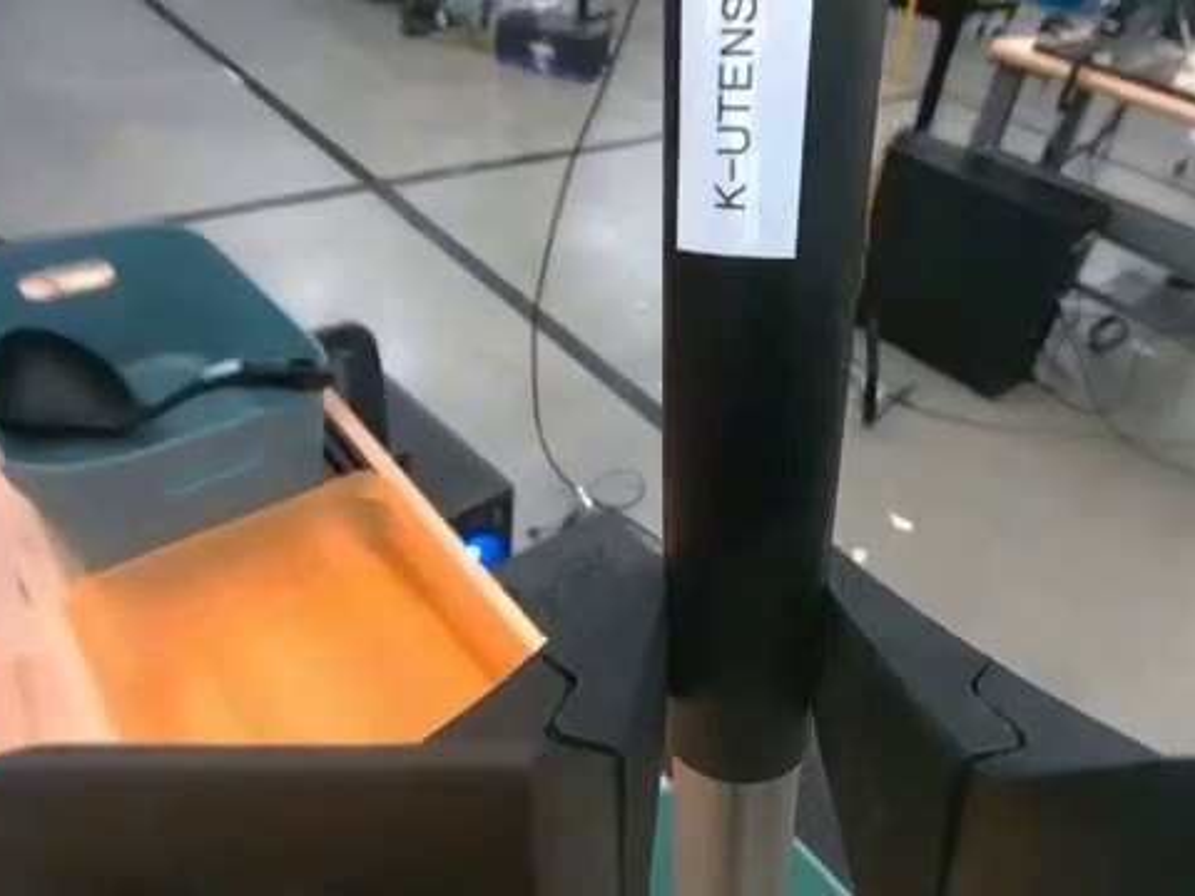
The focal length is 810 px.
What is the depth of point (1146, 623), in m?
1.776
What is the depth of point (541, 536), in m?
1.754
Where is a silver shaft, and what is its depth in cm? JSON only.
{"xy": [735, 817], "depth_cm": 9.9}
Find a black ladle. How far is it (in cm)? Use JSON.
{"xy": [53, 389], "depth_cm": 58.7}
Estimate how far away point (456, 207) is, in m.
2.882
